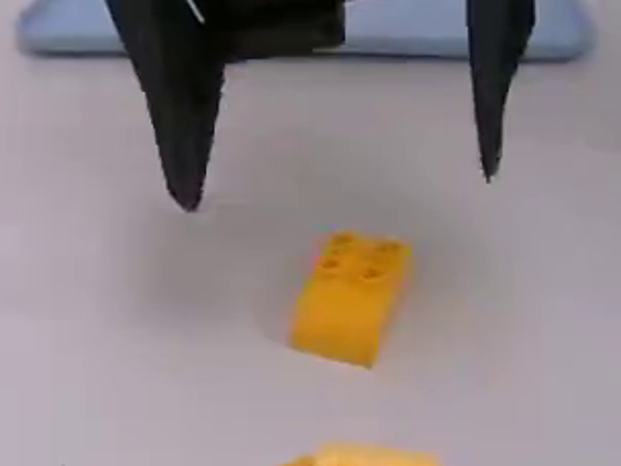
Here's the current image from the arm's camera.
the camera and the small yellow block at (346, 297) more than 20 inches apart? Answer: no
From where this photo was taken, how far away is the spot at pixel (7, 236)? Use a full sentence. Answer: The camera sees the spot at pixel (7, 236) at a depth of 14.0 inches.
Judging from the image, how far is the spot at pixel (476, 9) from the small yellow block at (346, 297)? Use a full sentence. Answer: As the crow flies, the spot at pixel (476, 9) to the small yellow block at (346, 297) is 4.4 inches.
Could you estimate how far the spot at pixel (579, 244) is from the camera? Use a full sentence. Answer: The spot at pixel (579, 244) lies at roughly 13.7 inches from the camera.
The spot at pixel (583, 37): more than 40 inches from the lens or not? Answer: no
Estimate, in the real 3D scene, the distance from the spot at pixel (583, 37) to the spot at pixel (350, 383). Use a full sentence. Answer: From the spot at pixel (583, 37) to the spot at pixel (350, 383) it is 12.7 inches.
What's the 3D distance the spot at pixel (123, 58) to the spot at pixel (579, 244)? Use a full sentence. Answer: The distance of the spot at pixel (123, 58) from the spot at pixel (579, 244) is about 12.2 inches.
